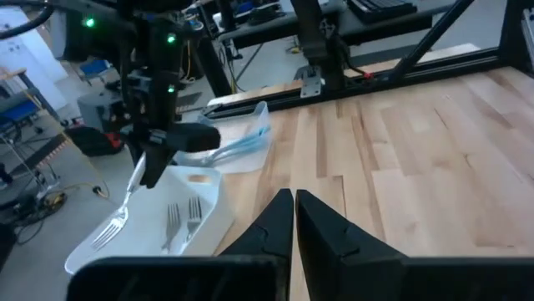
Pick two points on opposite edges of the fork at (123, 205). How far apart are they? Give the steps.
Physical size: about 12.9 cm
Edges: (99, 249), (145, 167)
Size in pixels = sqrt((145 - 99)^2 + (249 - 167)^2) = 94 px
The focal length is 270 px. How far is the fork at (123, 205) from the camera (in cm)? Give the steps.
Distance = focal length * physical size / size in pixels = 270 * 12.9 / 94 = 37.1 cm
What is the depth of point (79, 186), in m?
2.528
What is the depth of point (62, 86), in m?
4.806
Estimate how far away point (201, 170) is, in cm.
41.8
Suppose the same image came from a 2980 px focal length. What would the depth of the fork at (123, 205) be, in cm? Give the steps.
Distance = focal length * physical size / size in pixels = 2980 * 12.9 / 94 = 409.0 cm
